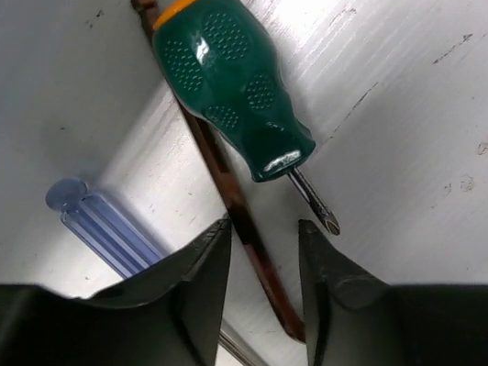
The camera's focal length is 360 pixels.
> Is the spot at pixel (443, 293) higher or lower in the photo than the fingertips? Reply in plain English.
In the photo, the spot at pixel (443, 293) appears lower than the fingertips.
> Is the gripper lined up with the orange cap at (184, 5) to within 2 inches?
No.
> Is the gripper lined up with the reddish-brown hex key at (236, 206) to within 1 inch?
Yes.
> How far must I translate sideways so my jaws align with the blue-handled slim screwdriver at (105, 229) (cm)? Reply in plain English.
With respect to the gripper tips, the lateral displacement of the blue-handled slim screwdriver at (105, 229) is 6.3 centimeters to the left.
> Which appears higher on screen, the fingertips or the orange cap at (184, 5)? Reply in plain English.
In the image, the orange cap at (184, 5) appears higher than the fingertips.
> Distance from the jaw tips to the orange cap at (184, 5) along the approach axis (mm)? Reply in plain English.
The approach depth from the fingertips to the orange cap at (184, 5) is about 19 millimeters.
